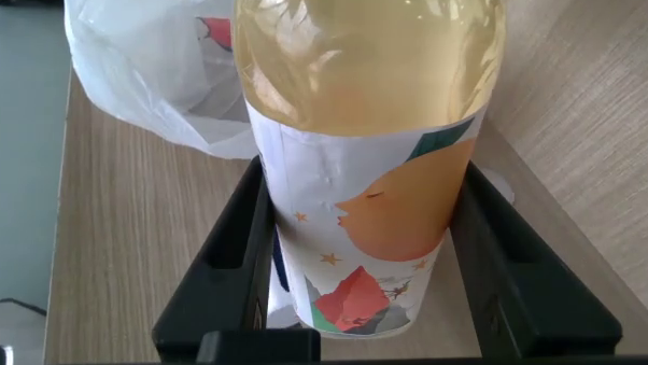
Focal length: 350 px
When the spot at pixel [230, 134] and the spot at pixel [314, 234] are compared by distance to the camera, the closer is the spot at pixel [314, 234].
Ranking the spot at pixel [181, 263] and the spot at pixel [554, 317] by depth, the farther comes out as the spot at pixel [181, 263].
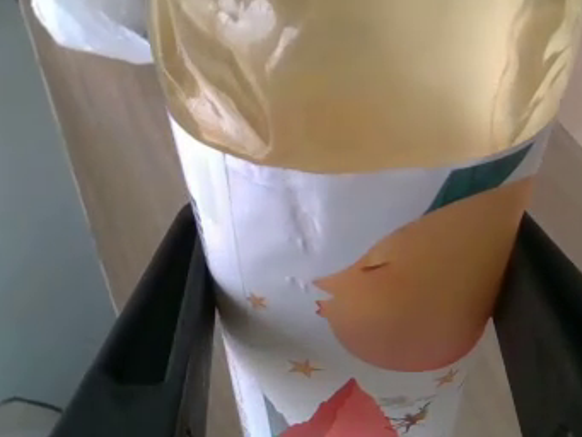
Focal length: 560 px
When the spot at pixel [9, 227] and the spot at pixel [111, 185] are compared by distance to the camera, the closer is the spot at pixel [111, 185].
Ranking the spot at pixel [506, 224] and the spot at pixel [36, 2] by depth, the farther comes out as the spot at pixel [36, 2].
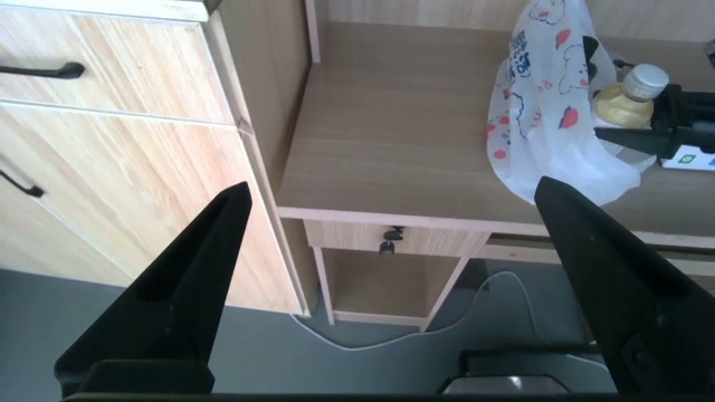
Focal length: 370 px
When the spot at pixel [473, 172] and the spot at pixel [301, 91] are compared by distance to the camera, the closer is the spot at pixel [473, 172].
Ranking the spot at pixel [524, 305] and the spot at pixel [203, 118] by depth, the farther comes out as the spot at pixel [524, 305].
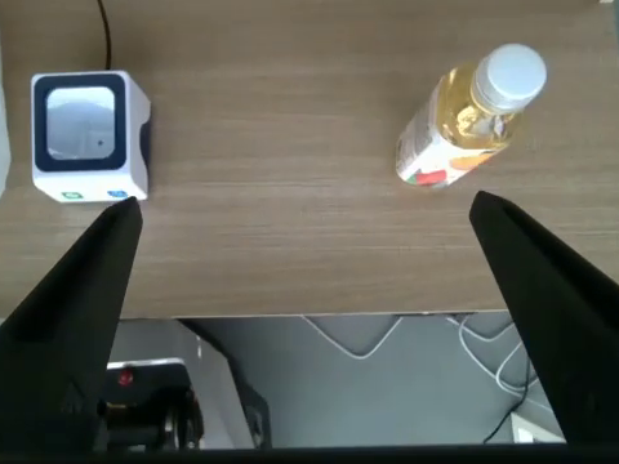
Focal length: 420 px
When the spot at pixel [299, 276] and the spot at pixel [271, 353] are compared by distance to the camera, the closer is the spot at pixel [299, 276].
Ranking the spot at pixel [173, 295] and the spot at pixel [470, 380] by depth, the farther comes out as the spot at pixel [470, 380].
